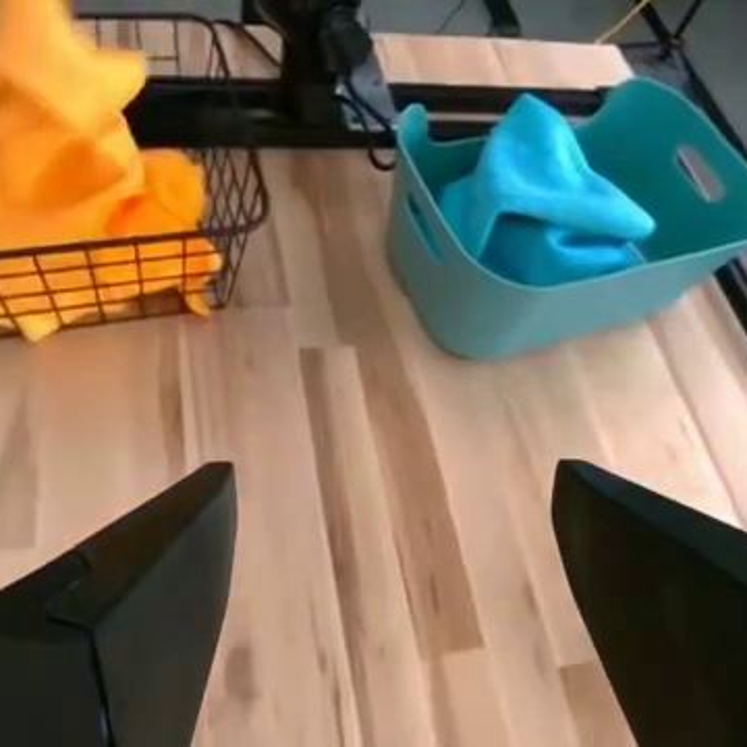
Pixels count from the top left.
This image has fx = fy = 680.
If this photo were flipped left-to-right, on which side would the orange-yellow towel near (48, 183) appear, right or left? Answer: right
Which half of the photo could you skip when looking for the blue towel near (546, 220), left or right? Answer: left
